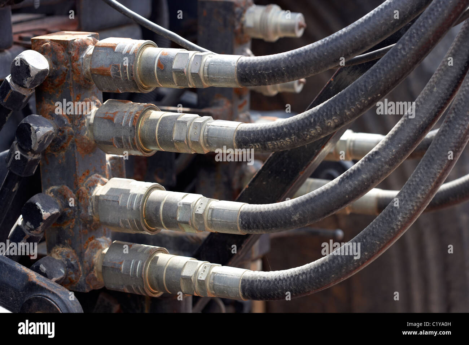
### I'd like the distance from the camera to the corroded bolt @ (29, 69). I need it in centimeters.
80.5

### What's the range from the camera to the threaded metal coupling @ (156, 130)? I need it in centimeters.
82.8

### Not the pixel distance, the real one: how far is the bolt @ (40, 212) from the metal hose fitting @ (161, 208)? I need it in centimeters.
11.2

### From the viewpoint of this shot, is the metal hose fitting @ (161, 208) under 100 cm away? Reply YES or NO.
YES

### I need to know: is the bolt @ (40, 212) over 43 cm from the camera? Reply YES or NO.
YES

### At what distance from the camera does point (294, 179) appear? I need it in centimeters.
92.2

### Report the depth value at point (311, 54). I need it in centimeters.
78.0

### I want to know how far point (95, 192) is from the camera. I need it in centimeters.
86.2

